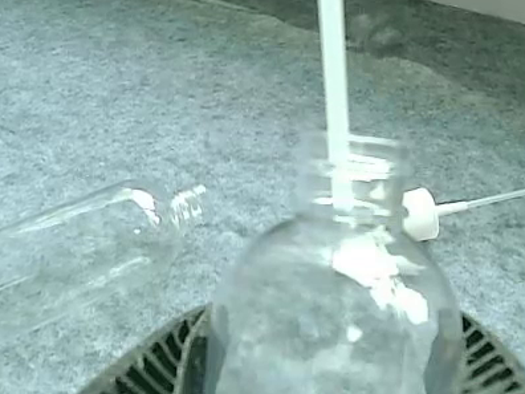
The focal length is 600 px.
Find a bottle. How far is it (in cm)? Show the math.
Position in the image: (336, 342)
Endpoints: (211, 321), (460, 351)
Size in pixels = √((460 - 211)² + (351 - 321)²) = 251 px
Real size ≈ 4.7 cm
Depth = focal length · real size / size in pixels = 600 · 4.7 / 251 = 11.2 cm
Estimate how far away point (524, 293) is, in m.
0.247
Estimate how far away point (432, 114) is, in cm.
34.6
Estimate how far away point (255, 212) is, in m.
0.286
